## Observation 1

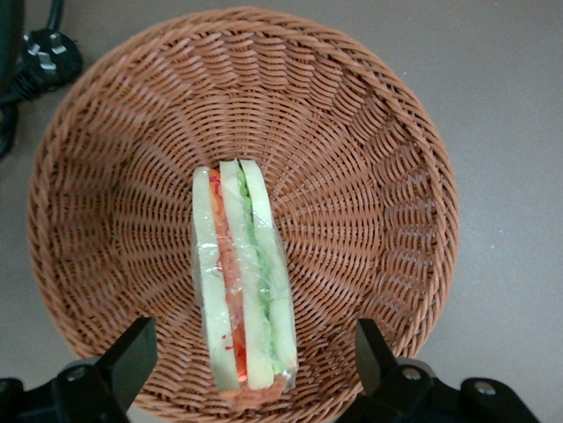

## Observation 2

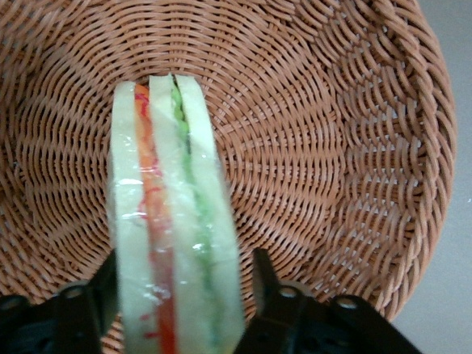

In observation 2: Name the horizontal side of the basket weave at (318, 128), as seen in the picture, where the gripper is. left
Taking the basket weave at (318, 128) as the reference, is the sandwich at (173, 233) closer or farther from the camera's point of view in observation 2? closer
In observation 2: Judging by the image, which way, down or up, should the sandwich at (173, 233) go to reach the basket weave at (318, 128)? up
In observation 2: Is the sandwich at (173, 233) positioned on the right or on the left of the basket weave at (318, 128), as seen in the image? left
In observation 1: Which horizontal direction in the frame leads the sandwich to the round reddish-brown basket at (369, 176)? right
